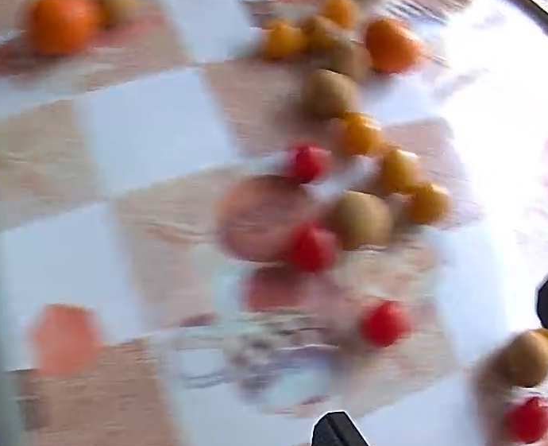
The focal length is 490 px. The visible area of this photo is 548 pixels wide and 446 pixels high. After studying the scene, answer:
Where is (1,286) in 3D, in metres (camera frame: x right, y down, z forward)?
(-0.115, 0.026, 0.185)

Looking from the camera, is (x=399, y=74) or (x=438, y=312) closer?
(x=438, y=312)

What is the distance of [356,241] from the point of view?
0.693ft

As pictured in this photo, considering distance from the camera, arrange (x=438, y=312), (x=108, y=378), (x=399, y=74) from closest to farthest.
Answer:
(x=108, y=378) < (x=438, y=312) < (x=399, y=74)

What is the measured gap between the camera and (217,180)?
0.227 meters

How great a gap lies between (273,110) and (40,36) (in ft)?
0.411

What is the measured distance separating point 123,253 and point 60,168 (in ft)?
0.175

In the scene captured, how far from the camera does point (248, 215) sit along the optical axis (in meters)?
0.223

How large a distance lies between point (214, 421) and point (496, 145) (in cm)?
22.8

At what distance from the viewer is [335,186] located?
0.787 feet

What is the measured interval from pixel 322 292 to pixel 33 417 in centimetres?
13.5

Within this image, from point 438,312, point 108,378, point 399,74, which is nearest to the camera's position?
point 108,378

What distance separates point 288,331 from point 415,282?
0.069 meters

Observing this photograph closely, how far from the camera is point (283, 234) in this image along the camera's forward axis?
0.732 ft

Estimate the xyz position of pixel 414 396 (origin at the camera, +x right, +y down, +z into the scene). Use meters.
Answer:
(0.067, 0.075, 0.207)

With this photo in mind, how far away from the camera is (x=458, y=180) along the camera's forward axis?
0.856 feet

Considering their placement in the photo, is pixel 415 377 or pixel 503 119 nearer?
pixel 415 377

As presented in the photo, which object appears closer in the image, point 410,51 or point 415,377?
point 415,377

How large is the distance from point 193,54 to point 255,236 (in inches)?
4.34

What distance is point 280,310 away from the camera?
20.9cm

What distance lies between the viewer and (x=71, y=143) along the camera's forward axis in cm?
22.0

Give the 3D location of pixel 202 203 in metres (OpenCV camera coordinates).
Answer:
(-0.032, -0.009, 0.221)

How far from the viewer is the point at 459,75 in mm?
298
